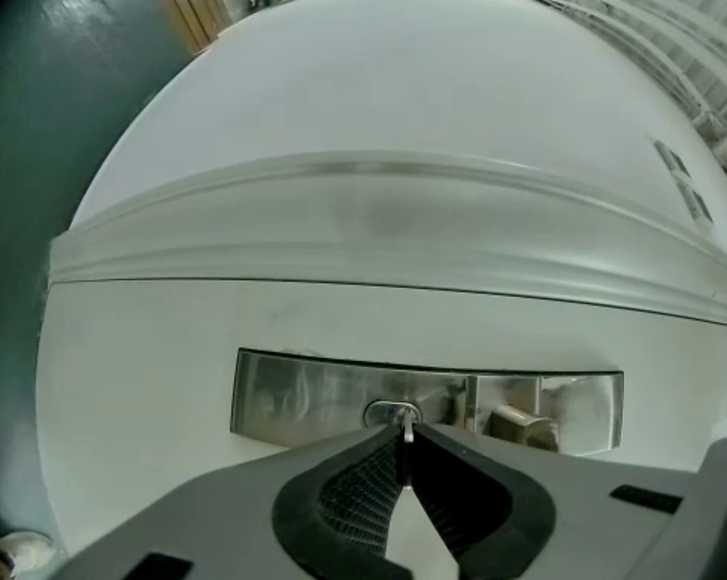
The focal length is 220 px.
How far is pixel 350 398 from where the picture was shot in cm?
13.9

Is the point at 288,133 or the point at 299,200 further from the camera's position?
the point at 288,133

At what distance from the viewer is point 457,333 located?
144 millimetres

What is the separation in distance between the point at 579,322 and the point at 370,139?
23.8cm

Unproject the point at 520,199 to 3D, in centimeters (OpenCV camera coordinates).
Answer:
(12.1, -7.7, 14.9)

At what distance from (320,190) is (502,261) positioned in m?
0.154

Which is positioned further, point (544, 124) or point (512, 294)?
point (544, 124)

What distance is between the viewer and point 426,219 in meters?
0.163

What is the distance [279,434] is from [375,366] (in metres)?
0.086

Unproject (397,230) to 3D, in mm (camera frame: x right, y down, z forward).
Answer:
(25, -45, 166)

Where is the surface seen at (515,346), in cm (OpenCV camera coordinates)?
(10.7, 3.9, 13.3)

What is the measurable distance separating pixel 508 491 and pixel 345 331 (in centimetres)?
13.0

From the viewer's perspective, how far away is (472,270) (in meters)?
0.155

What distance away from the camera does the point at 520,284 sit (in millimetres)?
148

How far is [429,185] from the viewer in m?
0.164

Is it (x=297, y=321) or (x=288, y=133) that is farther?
(x=288, y=133)

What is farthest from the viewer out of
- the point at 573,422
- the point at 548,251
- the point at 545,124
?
the point at 545,124

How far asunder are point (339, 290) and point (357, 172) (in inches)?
3.79

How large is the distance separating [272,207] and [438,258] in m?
0.142

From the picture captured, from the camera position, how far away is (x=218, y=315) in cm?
18.3

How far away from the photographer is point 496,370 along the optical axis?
0.424 ft

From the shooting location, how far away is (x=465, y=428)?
4.61 inches

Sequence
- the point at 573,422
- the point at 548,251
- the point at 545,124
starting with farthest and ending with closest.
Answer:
the point at 545,124, the point at 548,251, the point at 573,422
